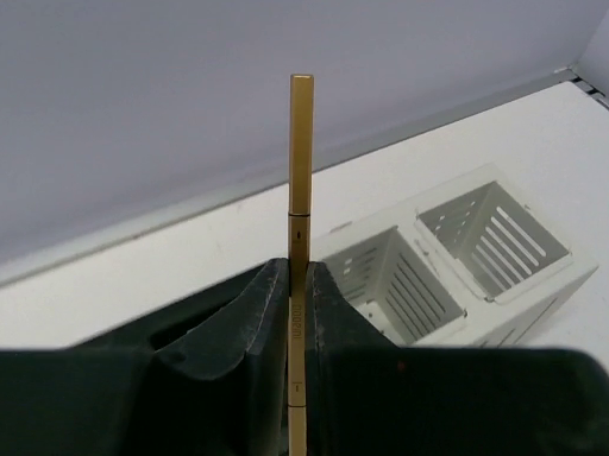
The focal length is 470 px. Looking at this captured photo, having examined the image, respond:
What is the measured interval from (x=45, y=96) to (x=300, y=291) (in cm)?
30.1

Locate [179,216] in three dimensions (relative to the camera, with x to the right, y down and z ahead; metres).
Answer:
(-0.131, -0.012, 0.489)

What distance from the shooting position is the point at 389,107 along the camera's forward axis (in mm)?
545

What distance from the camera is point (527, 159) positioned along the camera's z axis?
1.754ft

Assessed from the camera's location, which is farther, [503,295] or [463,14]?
[463,14]

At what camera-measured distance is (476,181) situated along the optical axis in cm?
34.0

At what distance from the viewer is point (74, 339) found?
1.305ft

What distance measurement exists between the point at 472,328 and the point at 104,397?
266mm

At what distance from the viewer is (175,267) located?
1.444 ft

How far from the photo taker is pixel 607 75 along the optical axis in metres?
0.633

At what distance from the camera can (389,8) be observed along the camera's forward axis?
0.431 metres

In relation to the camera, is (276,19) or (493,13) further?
(493,13)

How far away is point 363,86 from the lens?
497mm

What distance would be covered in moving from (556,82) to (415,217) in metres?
0.467

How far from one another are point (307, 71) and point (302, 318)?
343 millimetres

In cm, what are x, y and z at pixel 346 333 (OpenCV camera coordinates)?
(0.8, 2.0, 8.8)

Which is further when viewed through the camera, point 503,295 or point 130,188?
point 130,188
